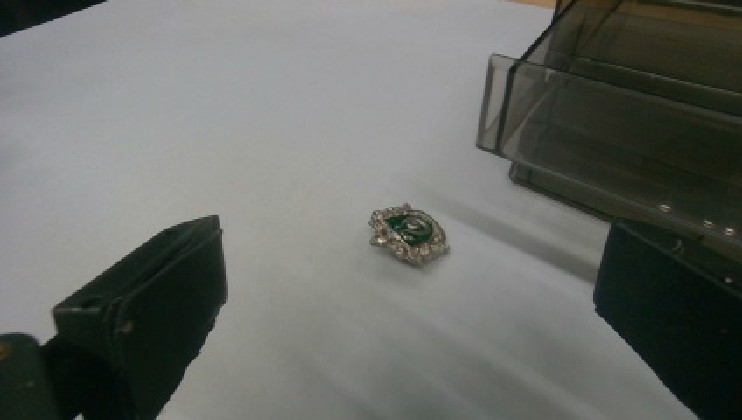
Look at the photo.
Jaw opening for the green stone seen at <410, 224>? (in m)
0.018 m
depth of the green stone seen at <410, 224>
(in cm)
17.8 cm
